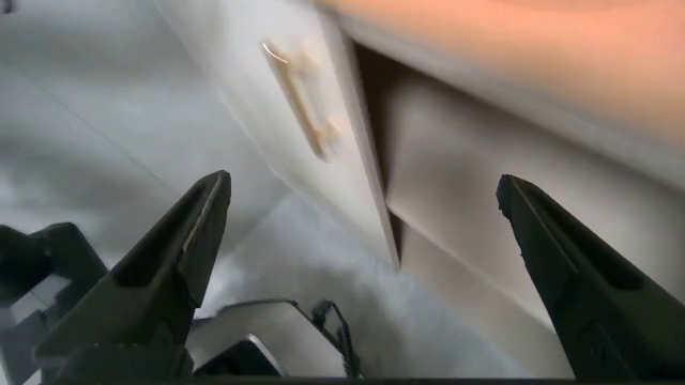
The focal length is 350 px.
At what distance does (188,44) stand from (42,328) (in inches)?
19.19

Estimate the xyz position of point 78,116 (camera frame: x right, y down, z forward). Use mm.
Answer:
(-444, -129, 590)

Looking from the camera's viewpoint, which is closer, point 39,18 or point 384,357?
point 39,18

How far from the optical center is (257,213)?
3.259 ft

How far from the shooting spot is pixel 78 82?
0.564 m

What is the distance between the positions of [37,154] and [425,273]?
0.780 m

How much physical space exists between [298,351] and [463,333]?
0.344 meters

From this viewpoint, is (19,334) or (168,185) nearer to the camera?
(19,334)

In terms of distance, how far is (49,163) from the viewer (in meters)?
0.601

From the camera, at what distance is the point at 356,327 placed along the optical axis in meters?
0.776

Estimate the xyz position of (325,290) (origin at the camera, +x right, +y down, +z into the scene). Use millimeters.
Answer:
(-36, 235, 836)

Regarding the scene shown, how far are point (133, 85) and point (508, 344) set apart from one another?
2.837ft

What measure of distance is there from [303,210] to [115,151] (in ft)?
1.525

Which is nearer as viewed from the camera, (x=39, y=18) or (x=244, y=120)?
(x=39, y=18)

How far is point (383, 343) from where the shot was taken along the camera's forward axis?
2.449 ft

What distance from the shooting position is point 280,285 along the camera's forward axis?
86.6 cm

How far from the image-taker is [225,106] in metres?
0.763

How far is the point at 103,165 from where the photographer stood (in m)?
0.661

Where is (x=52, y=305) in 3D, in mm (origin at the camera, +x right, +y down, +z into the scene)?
(-410, 162, 496)

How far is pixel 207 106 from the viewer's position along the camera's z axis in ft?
2.402

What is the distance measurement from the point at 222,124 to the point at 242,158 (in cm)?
11.7
